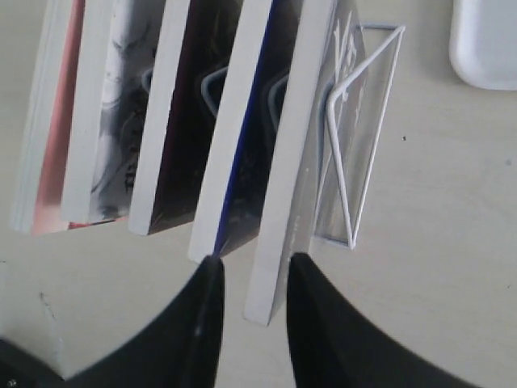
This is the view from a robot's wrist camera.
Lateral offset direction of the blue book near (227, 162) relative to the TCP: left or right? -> Left
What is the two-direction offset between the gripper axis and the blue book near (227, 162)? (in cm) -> 1.1 cm left, 2.1 cm up
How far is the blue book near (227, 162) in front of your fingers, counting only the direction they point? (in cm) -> 5.4 cm
